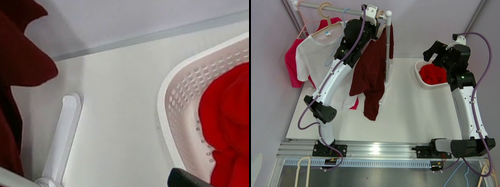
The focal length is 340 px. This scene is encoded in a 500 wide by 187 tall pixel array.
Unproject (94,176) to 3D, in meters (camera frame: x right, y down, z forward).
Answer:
(-0.049, 0.137, 0.545)

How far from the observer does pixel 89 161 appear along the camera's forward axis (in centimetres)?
56.2

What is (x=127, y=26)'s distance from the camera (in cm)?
64.5

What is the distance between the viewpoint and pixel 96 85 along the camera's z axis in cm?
63.4

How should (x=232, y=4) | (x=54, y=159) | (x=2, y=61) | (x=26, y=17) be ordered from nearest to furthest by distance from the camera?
(x=2, y=61) → (x=26, y=17) → (x=54, y=159) → (x=232, y=4)

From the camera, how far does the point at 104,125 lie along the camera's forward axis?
588 mm

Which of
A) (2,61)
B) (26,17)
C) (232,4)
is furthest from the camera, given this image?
(232,4)

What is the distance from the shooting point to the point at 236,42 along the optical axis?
49.3 centimetres

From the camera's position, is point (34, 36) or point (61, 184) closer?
point (61, 184)

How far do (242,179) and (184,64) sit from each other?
0.567ft

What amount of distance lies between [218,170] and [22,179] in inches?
10.82

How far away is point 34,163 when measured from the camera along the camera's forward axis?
1.932 ft

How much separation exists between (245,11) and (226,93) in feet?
0.796

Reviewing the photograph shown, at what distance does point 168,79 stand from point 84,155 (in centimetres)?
19.3

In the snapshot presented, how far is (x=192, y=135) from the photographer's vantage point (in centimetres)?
52.7

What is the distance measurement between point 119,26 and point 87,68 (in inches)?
3.85

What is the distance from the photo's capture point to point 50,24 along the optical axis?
62.7cm

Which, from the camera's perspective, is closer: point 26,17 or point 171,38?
point 26,17

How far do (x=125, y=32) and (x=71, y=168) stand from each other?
27.4 cm

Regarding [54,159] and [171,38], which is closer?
[54,159]

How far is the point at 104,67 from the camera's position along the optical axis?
64.8cm

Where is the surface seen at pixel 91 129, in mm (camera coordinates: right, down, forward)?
(-59, 63, 591)

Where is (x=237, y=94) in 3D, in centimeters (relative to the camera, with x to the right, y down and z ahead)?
(13.3, 0.3, 43.0)
